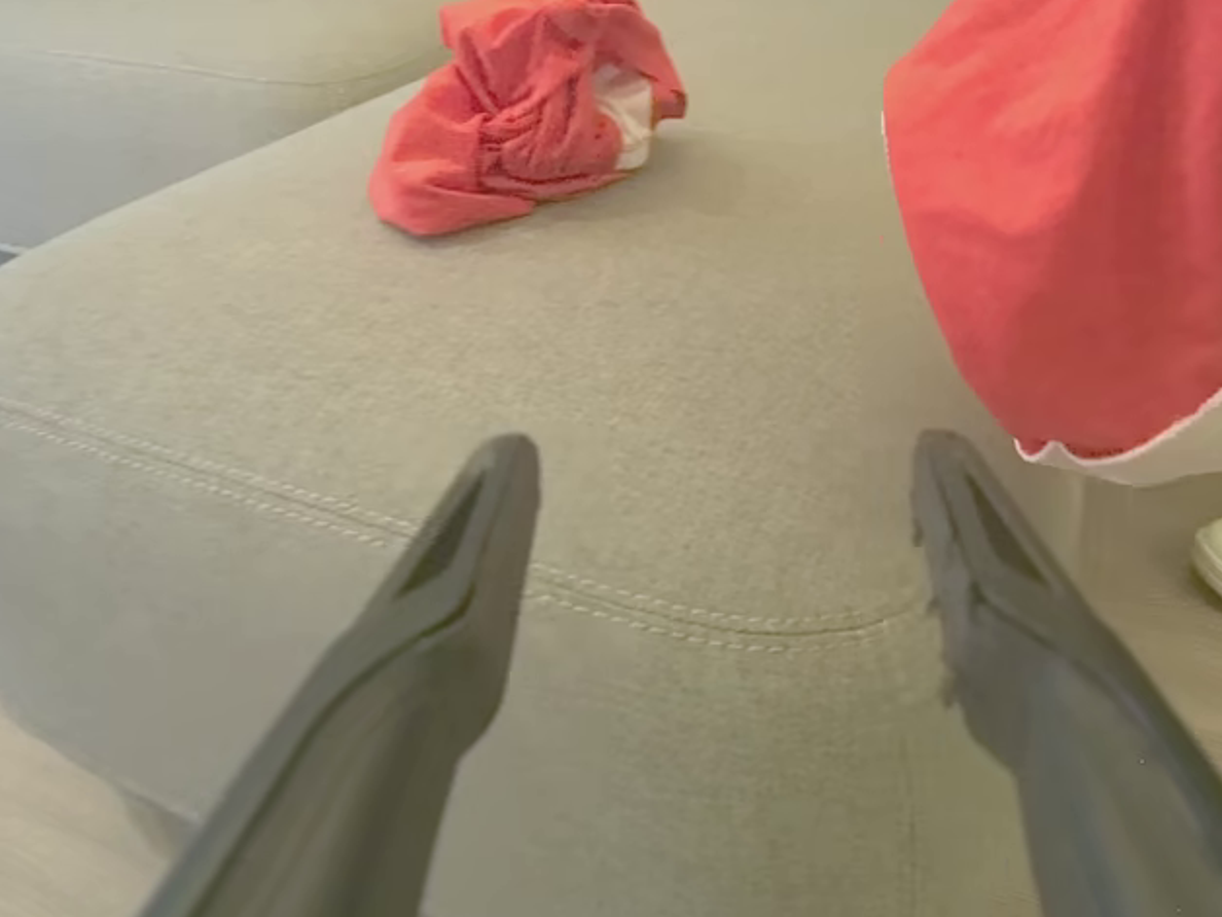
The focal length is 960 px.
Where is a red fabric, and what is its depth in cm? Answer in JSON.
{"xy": [503, 139], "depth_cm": 44.4}
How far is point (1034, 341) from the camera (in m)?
0.238
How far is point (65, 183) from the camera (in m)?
0.951
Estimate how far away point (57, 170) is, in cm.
94.5
